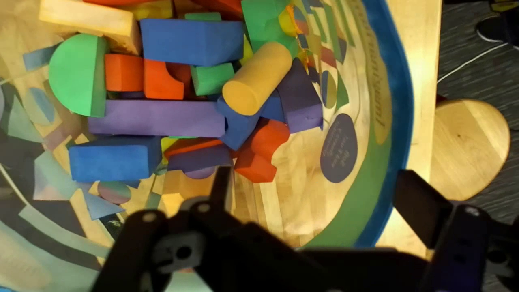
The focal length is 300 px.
**Question:** what is distance between the chunky purple block at column 144, row 118 and the smooth mustard-yellow cylinder block at column 249, row 87
(Unit: cm) Return JSON.
**Answer:** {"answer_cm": 13.3}

**Question:** What is the maximum extent of the angular blue block at column 184, row 41 in cm? Return JSON.
**Answer:** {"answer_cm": 9.9}

**Question:** How broad is the angular blue block at column 184, row 41 in cm? Return JSON.
**Answer:** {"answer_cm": 3.8}

**Question:** teleop here, will the smooth mustard-yellow cylinder block at column 249, row 87 fit between the pads at 2 cm open? Return JSON.
**Answer:** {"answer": false}

**Question:** Say how far the yellow-orange block at column 71, row 16 is from the angular blue block at column 184, row 41. (Unit: cm) Return JSON.
**Answer:** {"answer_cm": 10.2}

**Question:** How long is the smooth mustard-yellow cylinder block at column 249, row 87 in actual size in cm? Return JSON.
**Answer:** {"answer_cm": 8.5}

